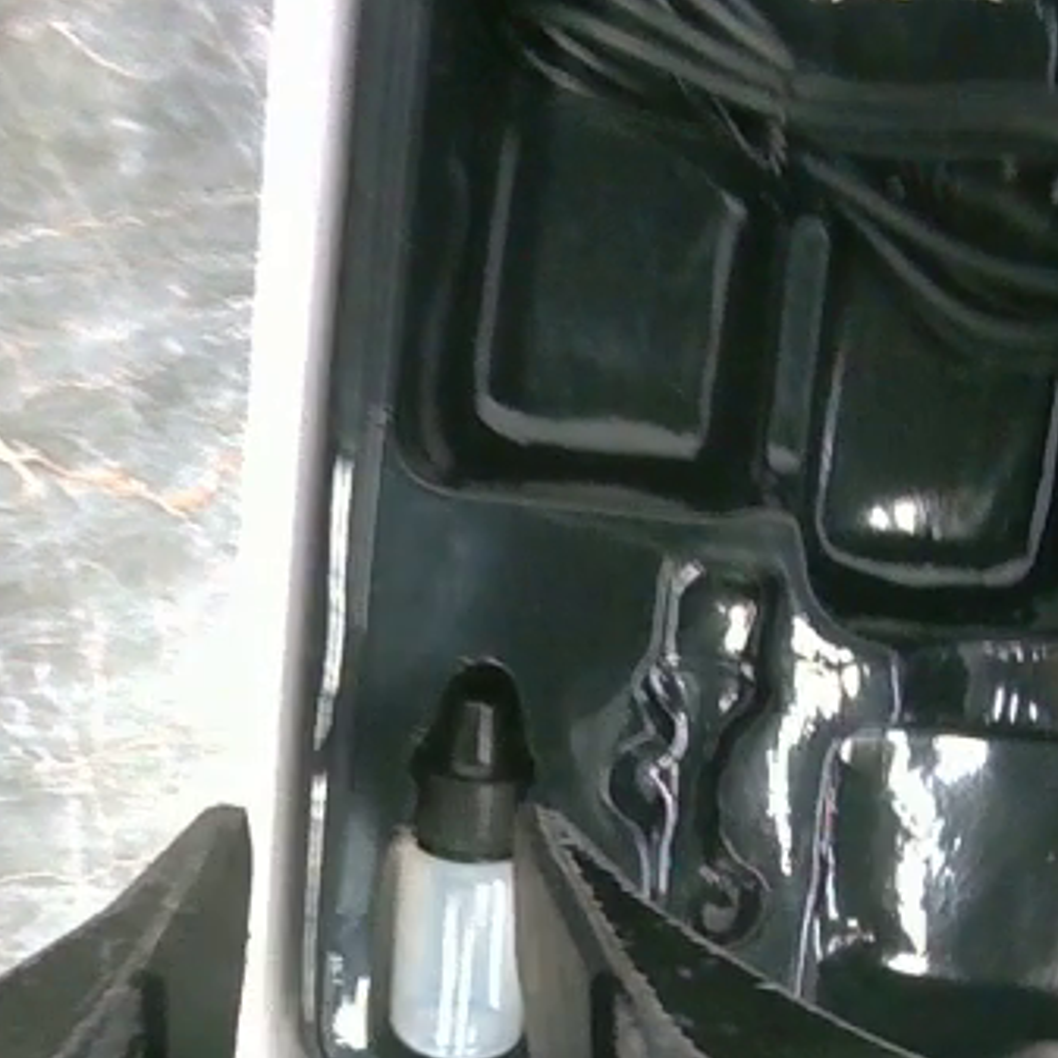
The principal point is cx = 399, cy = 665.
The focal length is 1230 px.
Assuming the axes x right, y down, z forward, what is the location of the small oil bottle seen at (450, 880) in millimetres relative to the camera? 7, 31, 177
